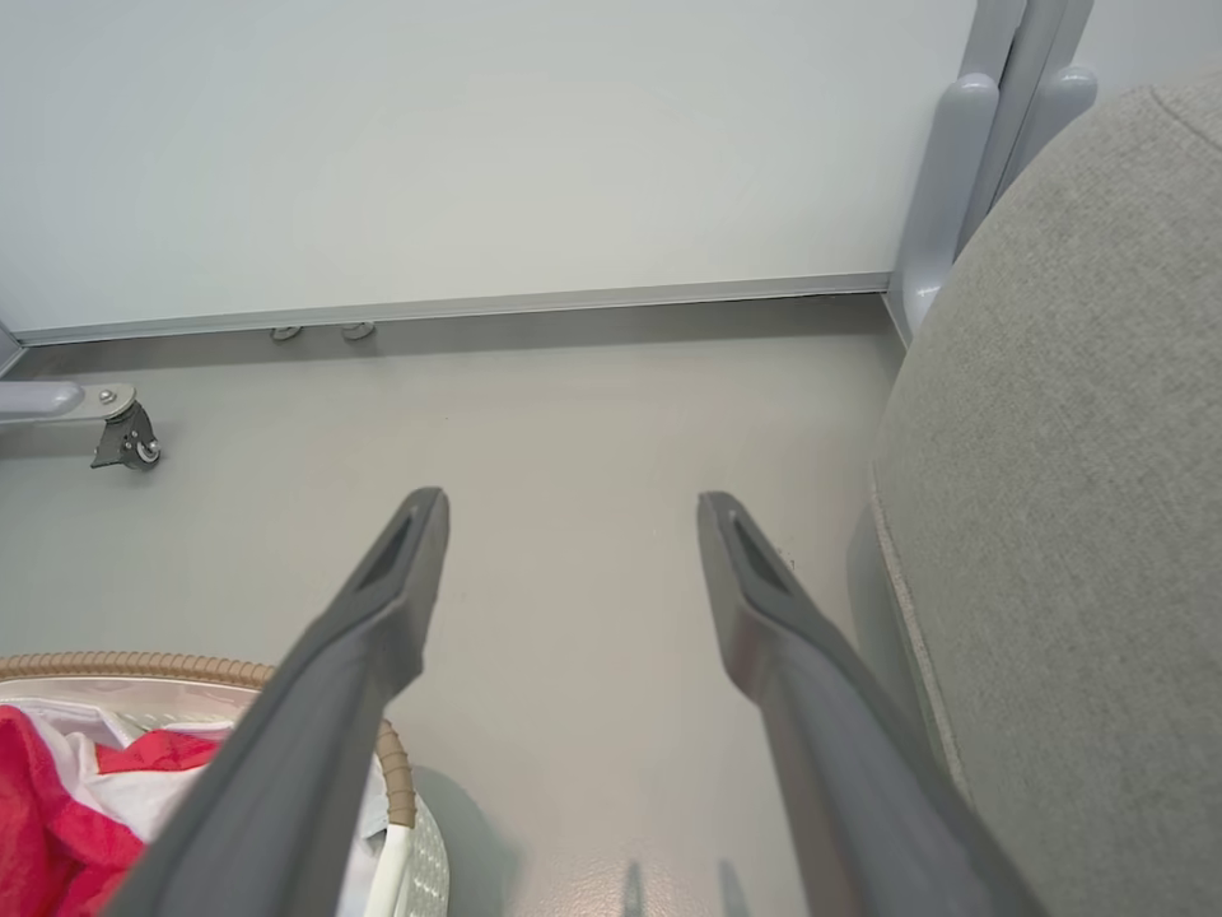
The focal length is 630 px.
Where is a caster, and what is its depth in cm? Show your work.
Position in the image: (127, 447)
Opposite edges: (126, 467), (129, 406)
Span in pixels = sqrt((129 - 126)**2 + (467 - 406)**2) = 61 px
Physical span ~ 5.9 cm
Depth = focal length * physical span / span in pixels = 630 * 5.9 / 61 = 60.9 cm
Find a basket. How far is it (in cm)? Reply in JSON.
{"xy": [162, 689], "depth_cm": 31.5}
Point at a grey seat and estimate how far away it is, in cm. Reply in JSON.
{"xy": [1118, 469], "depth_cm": 17.0}
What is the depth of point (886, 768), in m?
0.06
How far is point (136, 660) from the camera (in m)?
0.30
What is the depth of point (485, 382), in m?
0.64
